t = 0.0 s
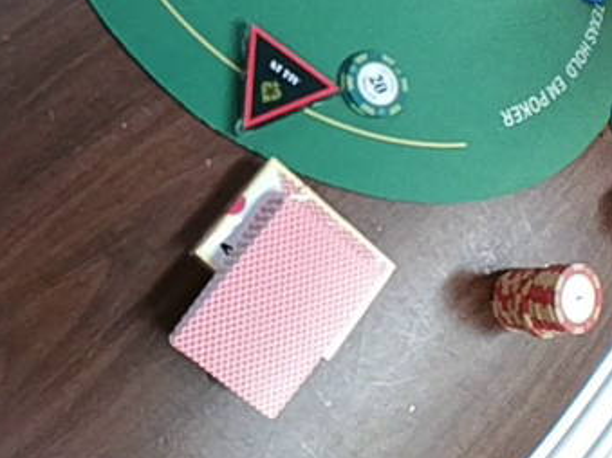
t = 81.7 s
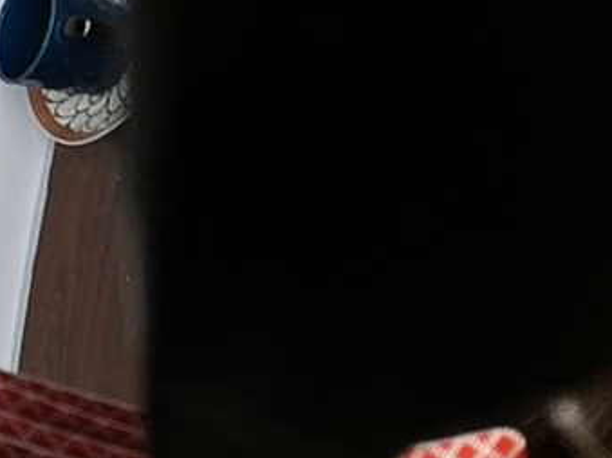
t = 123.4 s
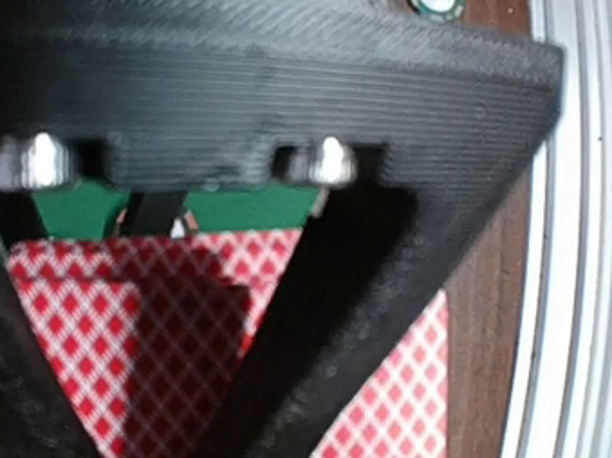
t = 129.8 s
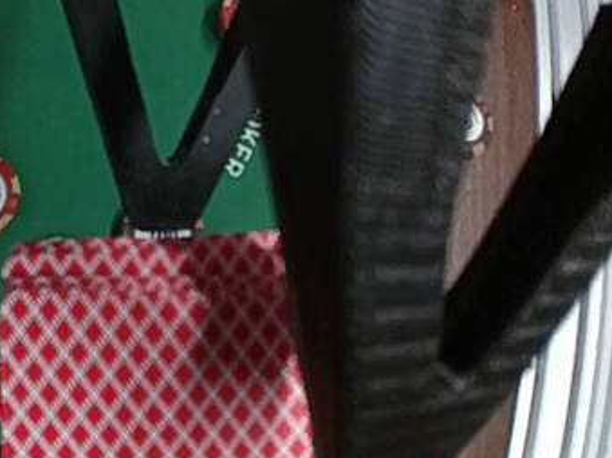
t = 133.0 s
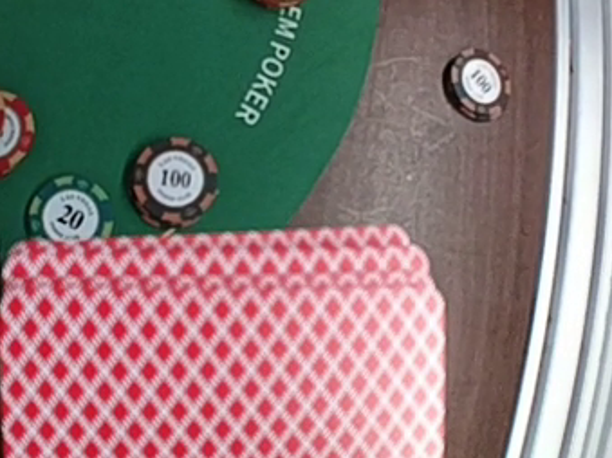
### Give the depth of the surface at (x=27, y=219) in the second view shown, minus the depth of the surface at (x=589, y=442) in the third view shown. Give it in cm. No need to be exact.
20 cm

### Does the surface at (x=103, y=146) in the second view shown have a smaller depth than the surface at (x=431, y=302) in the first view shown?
No

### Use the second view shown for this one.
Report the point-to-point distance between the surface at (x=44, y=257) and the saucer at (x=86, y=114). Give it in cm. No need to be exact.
Approx. 15 cm

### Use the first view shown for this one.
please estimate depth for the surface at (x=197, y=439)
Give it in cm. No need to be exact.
Approx. 31 cm

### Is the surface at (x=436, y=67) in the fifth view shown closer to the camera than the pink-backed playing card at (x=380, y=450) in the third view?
No

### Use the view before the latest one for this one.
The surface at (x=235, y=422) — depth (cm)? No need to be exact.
Approx. 8 cm

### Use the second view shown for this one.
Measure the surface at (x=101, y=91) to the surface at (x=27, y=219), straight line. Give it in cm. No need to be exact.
Approx. 17 cm

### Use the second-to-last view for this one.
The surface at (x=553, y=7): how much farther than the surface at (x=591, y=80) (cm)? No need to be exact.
Approx. 32 cm

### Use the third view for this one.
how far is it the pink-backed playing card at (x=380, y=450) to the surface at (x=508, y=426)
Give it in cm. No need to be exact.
Approx. 28 cm

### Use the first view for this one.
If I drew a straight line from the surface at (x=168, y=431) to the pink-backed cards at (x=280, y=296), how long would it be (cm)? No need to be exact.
Approx. 10 cm

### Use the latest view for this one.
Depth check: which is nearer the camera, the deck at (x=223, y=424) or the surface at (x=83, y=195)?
The deck at (x=223, y=424)

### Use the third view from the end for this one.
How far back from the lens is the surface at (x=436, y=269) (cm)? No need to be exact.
Approx. 6 cm

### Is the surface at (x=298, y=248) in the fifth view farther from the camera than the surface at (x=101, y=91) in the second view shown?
No

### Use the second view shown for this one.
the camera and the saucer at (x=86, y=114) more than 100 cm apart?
No

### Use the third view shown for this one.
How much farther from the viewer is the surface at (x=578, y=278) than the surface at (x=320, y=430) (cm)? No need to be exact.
Approx. 29 cm

